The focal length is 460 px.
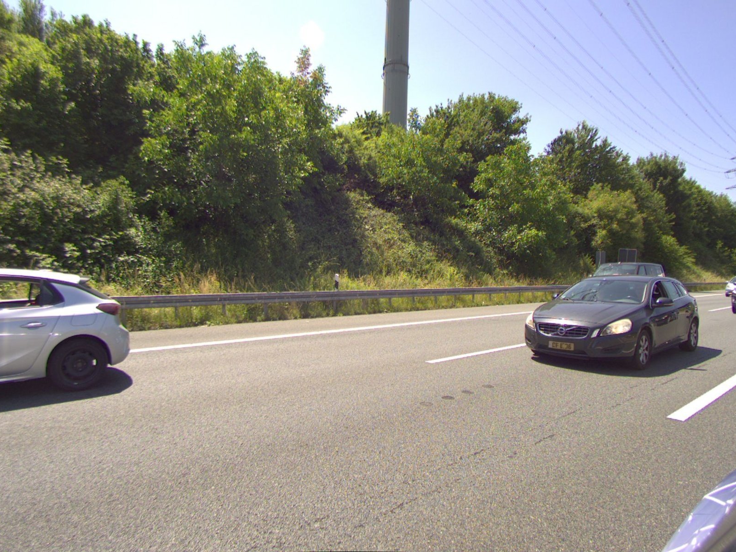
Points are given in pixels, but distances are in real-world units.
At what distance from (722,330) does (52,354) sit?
1467 centimetres

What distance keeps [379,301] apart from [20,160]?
1307 centimetres

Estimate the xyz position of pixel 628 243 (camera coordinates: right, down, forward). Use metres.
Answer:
(22.43, -2.70, 40.18)

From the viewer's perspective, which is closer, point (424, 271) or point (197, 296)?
point (197, 296)

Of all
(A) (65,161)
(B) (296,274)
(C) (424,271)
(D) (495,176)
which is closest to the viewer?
(A) (65,161)

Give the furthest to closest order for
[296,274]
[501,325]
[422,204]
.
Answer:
[422,204] → [296,274] → [501,325]

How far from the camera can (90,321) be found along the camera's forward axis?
5505 mm

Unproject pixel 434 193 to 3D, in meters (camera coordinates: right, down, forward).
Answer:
(4.04, -4.87, 28.17)

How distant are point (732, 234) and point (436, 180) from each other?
3039 inches

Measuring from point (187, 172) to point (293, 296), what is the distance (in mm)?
7599

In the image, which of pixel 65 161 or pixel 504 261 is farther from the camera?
pixel 504 261

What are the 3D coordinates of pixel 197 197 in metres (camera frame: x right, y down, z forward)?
(-6.72, -2.97, 17.66)

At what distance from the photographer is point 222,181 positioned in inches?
753

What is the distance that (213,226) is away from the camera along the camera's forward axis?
1938cm

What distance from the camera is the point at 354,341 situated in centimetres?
947

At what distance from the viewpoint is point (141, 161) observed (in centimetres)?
1740

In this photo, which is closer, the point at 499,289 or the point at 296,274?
the point at 296,274

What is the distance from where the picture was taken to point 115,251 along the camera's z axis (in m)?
14.2

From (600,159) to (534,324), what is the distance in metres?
44.5

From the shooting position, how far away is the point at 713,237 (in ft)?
256

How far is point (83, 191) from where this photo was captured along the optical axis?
14927 mm

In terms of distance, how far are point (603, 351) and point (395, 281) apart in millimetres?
13713

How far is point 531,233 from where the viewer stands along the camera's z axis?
90.5 ft
